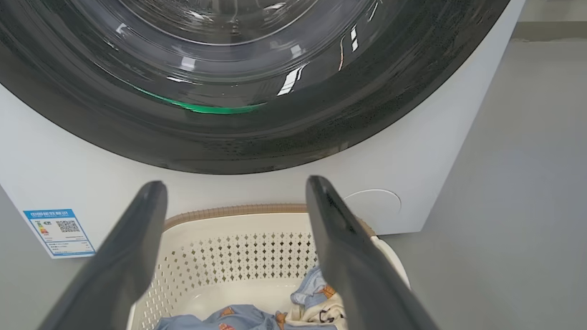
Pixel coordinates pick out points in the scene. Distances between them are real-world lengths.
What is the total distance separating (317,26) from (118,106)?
20.7cm

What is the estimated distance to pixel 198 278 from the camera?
506 millimetres

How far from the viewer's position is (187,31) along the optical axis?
1.096ft

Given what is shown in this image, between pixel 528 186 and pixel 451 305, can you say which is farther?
pixel 528 186

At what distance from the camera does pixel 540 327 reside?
518 millimetres

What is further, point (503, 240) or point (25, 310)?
point (503, 240)

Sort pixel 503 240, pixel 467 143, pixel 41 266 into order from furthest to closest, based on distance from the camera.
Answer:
pixel 467 143 → pixel 503 240 → pixel 41 266

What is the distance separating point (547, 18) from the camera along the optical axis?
117.3 centimetres

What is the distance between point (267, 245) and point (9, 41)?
1.247ft

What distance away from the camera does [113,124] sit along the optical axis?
12.52 inches

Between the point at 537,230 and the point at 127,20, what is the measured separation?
68.4 centimetres

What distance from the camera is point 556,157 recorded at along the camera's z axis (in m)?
0.770

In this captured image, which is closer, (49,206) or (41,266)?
(49,206)

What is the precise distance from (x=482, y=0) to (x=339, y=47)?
0.382 ft

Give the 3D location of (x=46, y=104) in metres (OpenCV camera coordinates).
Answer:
(-0.226, -0.053, 0.293)

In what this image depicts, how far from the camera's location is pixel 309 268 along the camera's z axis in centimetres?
53.1

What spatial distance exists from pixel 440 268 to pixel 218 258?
1.074 ft

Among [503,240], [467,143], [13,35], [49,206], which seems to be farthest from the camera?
[467,143]

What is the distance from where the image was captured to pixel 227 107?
1.102 feet

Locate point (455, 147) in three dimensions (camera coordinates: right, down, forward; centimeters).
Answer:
(19.9, -2.3, 46.7)

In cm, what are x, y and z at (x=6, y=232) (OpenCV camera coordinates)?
(-48.4, 11.8, 55.0)

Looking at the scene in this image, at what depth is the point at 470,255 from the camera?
23.23 inches

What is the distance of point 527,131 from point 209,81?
769 millimetres
